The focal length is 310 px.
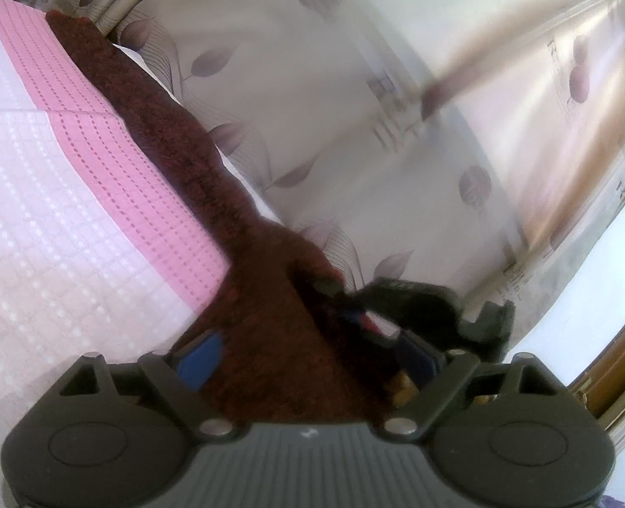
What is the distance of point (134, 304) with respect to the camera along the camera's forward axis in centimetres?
14.1

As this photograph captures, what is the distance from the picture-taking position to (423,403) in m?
0.068

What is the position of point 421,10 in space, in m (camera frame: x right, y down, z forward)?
(0.194, -0.436, 0.418)

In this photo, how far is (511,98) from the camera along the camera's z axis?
1.528 feet

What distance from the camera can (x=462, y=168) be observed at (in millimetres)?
523

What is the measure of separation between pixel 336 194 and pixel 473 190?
0.863ft

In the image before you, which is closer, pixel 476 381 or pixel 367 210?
pixel 476 381

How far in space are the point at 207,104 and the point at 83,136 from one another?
34.8 cm

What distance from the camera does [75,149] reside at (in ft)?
0.513

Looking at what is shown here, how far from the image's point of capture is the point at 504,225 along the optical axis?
56.4 centimetres

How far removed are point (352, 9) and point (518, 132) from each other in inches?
15.29

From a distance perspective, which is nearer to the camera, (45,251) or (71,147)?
(45,251)

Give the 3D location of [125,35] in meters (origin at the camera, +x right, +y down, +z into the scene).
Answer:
(-0.322, -0.378, 0.378)

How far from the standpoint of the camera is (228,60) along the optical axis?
44.9 cm

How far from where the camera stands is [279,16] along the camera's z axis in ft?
1.373

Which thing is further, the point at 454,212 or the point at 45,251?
the point at 454,212

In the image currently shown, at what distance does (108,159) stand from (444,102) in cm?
51.6
